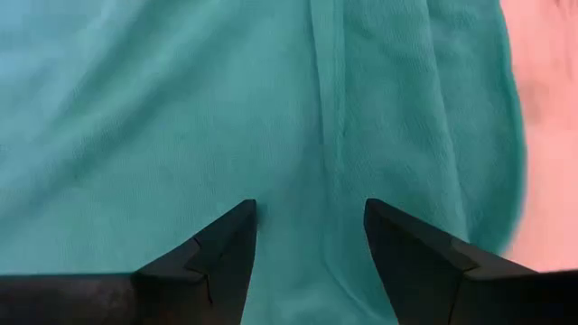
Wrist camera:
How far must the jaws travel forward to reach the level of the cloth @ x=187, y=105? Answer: 0.028 m along the approach axis.
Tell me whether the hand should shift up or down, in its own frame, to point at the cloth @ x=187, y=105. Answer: You'd move up.
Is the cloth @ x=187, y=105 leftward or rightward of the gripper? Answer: From what I can see, left.
